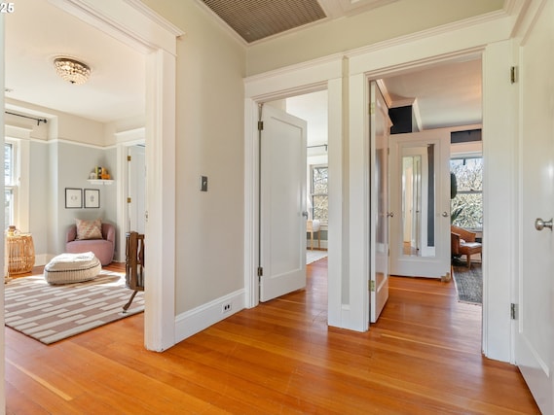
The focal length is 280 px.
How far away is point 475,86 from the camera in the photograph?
12.8ft

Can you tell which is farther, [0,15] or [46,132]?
[46,132]

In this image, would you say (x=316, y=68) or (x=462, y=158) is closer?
(x=316, y=68)

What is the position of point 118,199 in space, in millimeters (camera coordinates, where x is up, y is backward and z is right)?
(145, -5255, -2898)

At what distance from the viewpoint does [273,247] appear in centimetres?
302

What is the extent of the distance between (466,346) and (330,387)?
45.4 inches

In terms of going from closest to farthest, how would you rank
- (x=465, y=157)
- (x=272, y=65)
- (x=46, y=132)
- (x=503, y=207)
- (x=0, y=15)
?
(x=0, y=15) → (x=503, y=207) → (x=272, y=65) → (x=46, y=132) → (x=465, y=157)

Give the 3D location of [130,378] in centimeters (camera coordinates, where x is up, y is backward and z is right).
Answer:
(-99, -166, -84)

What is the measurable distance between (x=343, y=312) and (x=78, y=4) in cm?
263

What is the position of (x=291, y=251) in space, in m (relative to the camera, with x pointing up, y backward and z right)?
(-0.51, -3.31, 0.17)

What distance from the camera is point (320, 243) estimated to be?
7.14m

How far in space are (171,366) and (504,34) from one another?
2.99m

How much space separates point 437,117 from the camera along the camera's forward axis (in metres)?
5.25

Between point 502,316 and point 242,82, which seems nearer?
point 502,316

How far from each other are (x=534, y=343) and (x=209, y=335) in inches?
79.3

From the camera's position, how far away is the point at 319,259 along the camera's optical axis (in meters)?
5.57

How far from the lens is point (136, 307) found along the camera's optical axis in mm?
2861

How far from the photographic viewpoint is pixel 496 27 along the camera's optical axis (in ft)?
6.02

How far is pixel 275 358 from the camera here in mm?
1867

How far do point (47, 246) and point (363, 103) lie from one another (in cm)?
567

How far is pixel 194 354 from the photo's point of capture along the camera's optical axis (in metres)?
1.93

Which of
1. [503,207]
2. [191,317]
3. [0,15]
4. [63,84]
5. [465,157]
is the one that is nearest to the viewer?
[0,15]

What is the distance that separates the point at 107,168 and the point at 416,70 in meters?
5.38
